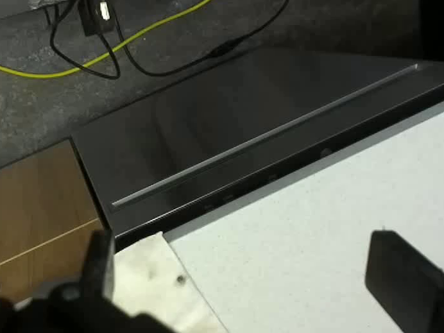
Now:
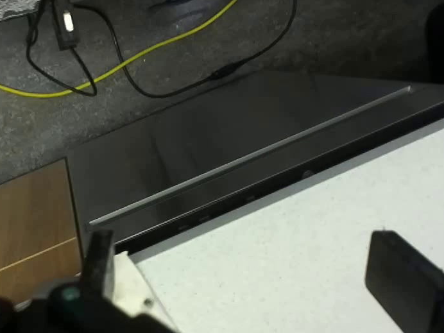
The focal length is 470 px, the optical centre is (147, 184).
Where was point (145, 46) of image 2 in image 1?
[146, 24]
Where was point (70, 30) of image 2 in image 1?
[106, 19]
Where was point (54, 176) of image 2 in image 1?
[61, 157]
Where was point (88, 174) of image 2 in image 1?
[99, 155]
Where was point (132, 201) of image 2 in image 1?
[152, 182]
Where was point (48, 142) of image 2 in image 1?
[50, 123]
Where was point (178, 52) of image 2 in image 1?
[178, 30]
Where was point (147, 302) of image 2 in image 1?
[178, 279]
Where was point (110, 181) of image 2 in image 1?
[124, 162]
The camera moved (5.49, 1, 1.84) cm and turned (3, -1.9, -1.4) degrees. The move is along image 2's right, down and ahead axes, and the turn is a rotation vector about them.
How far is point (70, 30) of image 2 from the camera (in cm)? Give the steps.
Same point in image 1: (106, 19)
Lens distortion: small
With the camera's turn undone = (106, 19) rotated by (-3, 1.9, 1.4) degrees = (126, 46)
Parallax in x = 126 - 70 = 56 px
Pixels from centre = 126 - 147 = -21 px
Depth = (focal length × move right - pixels from centre × move ahead) / parallax = (470 × 5.49 - (-21) × 1.84) / 56 = (2580.3 - (-38.64)) / 56 = 2618.94 / 56 = 46.8 cm
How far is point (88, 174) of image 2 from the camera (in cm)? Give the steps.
Same point in image 1: (99, 155)
Lens distortion: small
With the camera's turn undone = (99, 155) rotated by (-3, 1.9, 1.4) degrees = (115, 179)
Parallax in x = 115 - 88 = 27 px
Pixels from centre = 115 - 147 = -32 px
Depth = (focal length × move right - pixels from centre × move ahead) / parallax = (470 × 5.49 - (-32) × 1.84) / 27 = (2580.3 - (-58.88)) / 27 = 2639.18 / 27 = 97.7 cm
